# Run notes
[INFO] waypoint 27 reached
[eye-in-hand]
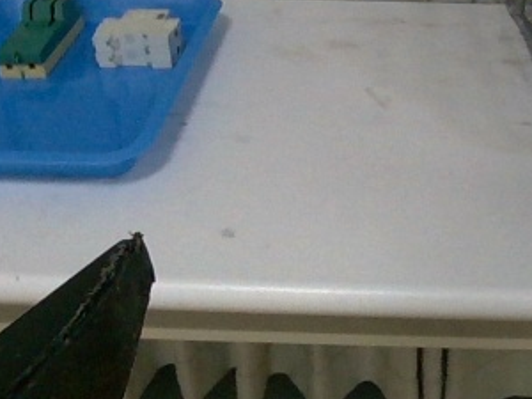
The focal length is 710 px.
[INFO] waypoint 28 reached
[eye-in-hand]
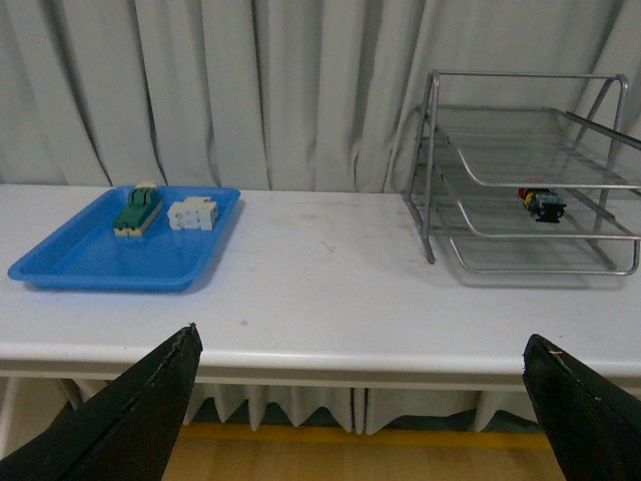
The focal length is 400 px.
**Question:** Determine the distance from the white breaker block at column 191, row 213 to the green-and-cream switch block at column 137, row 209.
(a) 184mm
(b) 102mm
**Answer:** b

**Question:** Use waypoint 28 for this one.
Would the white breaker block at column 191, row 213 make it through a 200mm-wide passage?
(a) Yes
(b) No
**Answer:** a

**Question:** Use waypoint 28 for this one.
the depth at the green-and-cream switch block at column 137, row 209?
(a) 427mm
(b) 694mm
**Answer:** b

